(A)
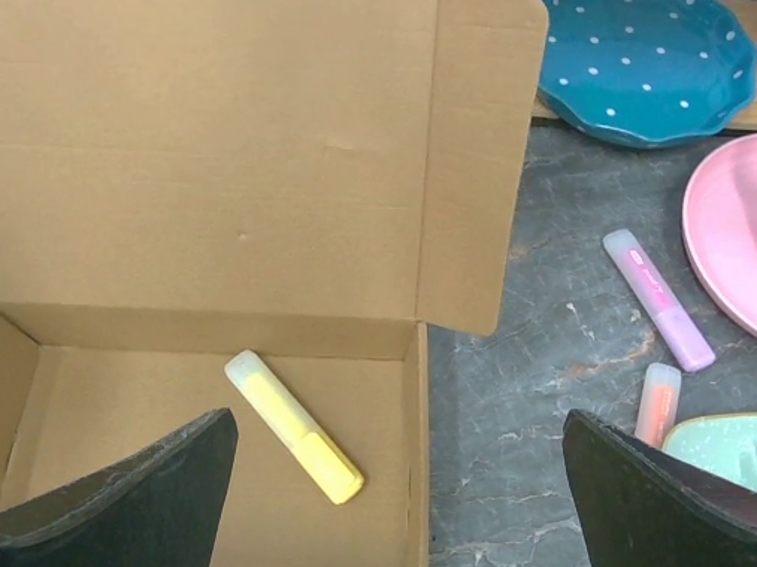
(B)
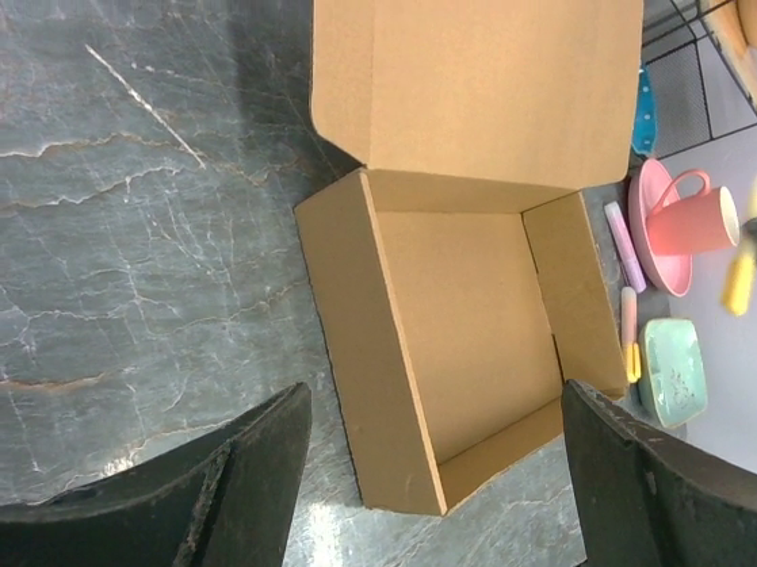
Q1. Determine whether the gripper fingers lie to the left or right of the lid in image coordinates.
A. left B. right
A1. A.

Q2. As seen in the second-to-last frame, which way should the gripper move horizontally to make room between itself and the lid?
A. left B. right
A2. B.

